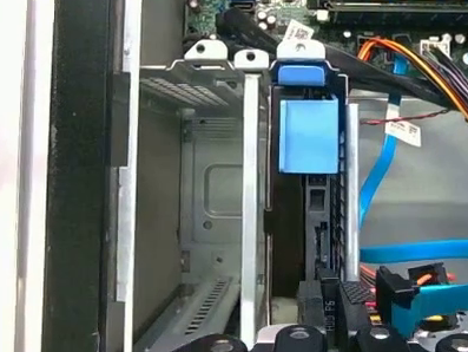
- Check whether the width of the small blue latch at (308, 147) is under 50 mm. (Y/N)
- Y.
